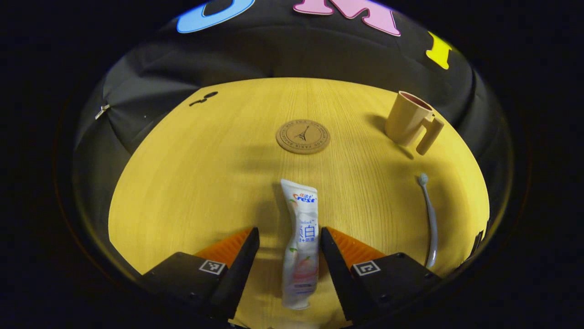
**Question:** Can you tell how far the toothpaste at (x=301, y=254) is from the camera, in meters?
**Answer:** Roughly 0.112 m from the viewpoint.

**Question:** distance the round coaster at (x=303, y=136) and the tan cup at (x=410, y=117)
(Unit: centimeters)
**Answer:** approx 20.5 cm

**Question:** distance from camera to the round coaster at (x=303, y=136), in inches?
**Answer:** Approximately 9.5 in.

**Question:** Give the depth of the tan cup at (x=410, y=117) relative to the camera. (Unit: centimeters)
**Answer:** I'd say 17.9 cm.

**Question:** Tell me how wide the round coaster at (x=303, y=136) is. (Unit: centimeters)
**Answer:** Somewhere near 9.2 cm.

